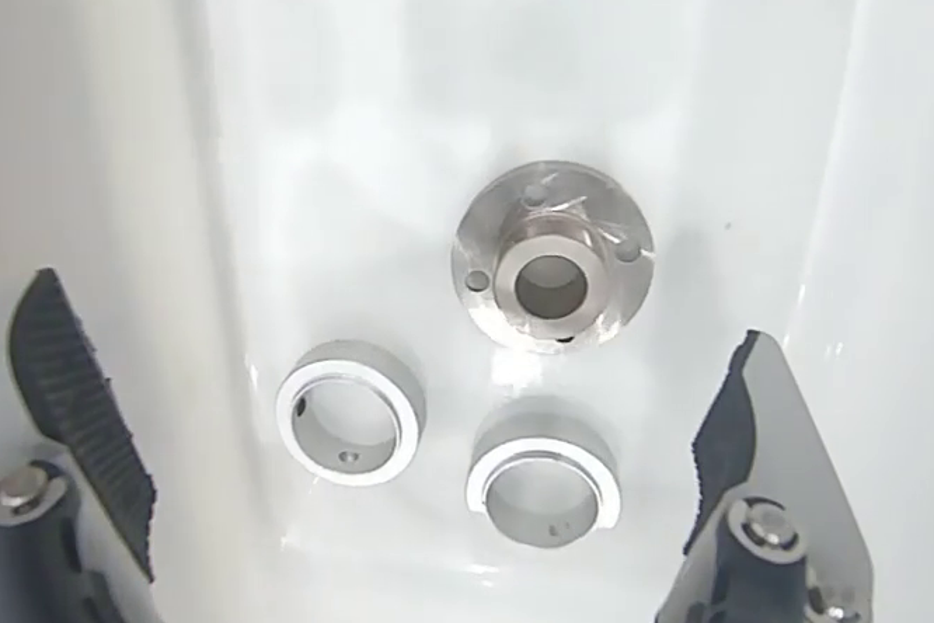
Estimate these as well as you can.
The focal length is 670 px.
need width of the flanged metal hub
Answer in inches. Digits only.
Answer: 2.2
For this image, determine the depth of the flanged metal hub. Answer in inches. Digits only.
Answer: 7.0
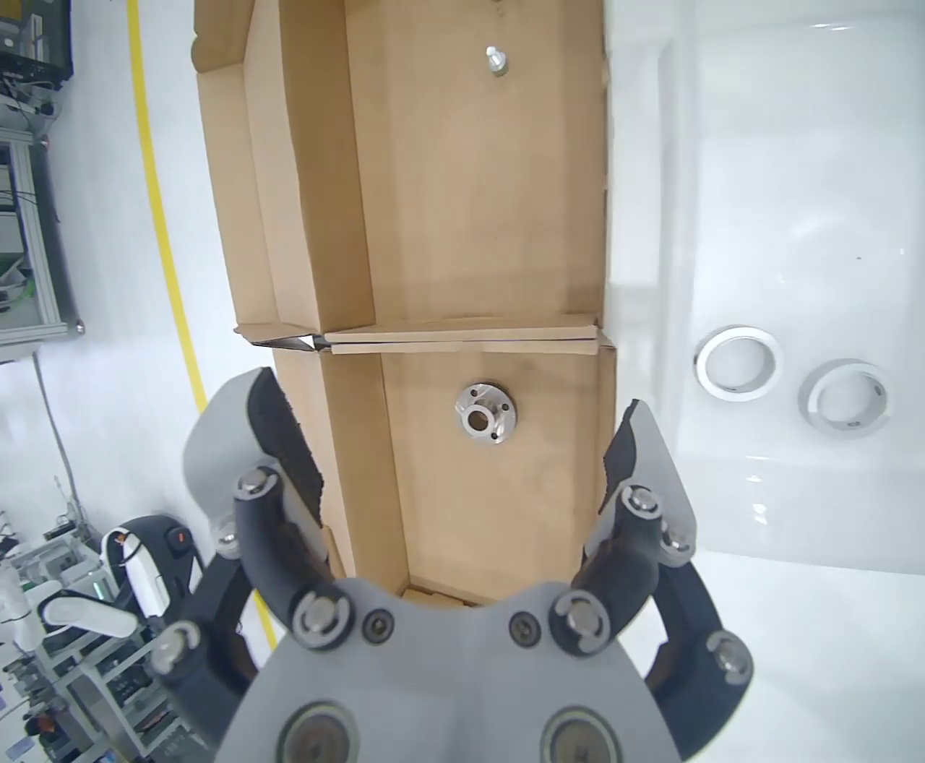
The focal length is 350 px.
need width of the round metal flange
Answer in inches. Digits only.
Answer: 1.9
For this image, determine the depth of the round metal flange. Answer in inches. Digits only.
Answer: 11.4
